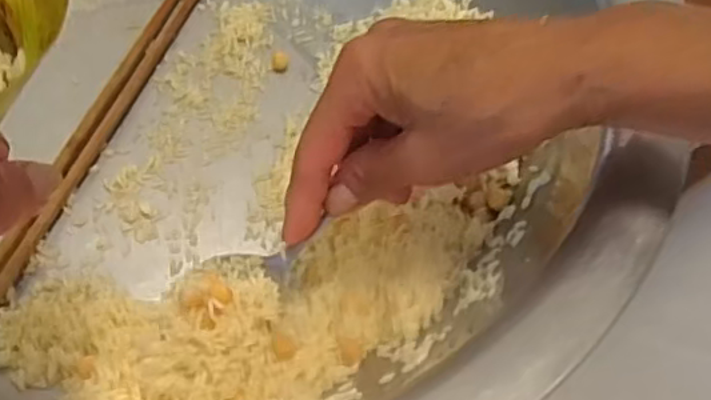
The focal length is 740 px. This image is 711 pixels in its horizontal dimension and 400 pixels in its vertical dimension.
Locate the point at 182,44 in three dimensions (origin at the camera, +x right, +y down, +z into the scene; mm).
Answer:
(-99, -89, 415)

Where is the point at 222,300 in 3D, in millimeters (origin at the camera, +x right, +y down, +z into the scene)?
(-52, 39, 285)

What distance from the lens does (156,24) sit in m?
0.419

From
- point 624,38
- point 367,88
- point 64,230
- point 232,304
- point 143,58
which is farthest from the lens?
point 143,58

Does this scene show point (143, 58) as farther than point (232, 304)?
Yes

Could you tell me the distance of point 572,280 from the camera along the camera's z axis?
256 millimetres

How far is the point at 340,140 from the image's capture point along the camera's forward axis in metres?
0.277

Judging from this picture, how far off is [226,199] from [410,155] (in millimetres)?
143

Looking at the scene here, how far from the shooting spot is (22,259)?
33.6 centimetres

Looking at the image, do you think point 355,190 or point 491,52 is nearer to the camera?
point 491,52

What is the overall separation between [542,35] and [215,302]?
0.493 ft

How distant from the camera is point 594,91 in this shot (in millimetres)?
231

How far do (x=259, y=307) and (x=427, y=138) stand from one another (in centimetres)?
9.6

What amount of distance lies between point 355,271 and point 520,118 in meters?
0.120

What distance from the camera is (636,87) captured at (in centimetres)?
22.8

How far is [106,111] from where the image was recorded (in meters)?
0.382

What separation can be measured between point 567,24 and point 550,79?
0.023 m

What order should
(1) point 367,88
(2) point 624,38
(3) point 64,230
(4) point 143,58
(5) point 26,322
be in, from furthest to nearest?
1. (4) point 143,58
2. (3) point 64,230
3. (5) point 26,322
4. (1) point 367,88
5. (2) point 624,38

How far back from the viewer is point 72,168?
14.29 inches

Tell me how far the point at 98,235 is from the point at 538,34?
0.225m

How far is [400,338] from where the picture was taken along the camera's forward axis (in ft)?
0.996

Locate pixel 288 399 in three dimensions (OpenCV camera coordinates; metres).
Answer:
(-0.025, 0.073, 0.269)

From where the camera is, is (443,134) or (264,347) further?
(264,347)
